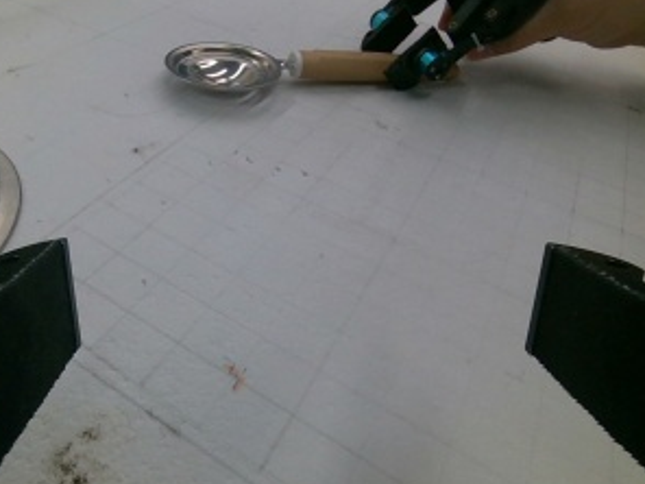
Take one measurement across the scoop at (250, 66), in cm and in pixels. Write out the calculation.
Physical size: about 14.5 cm
Edges: (166, 66), (386, 66)
Size in pixels = 386 - 166 = 220 px
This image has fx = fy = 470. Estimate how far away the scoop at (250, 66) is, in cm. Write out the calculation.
Distance from the camera = focal length * physical size / size in pixels = 470 * 14.5 / 220 = 31.0 cm
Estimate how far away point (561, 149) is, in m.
0.291
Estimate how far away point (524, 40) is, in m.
0.308
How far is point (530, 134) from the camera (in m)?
0.300
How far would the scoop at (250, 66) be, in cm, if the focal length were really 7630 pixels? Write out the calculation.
Distance from the camera = focal length * physical size / size in pixels = 7630 * 14.5 / 220 = 502.9 cm
